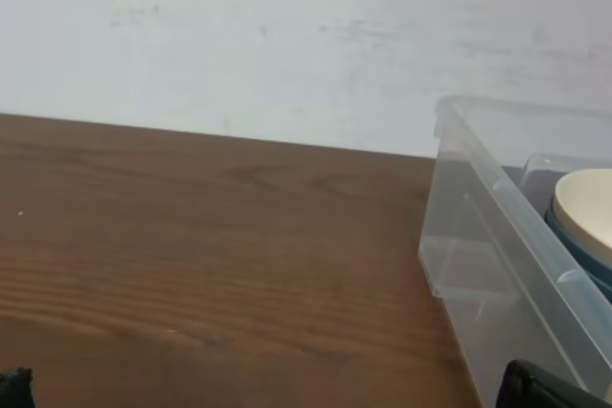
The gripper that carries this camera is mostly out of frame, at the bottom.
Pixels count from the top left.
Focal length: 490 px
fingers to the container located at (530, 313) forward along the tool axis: 123 mm.
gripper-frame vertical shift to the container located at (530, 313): Down: 75 mm.
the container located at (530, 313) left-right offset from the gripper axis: Right: 136 mm.
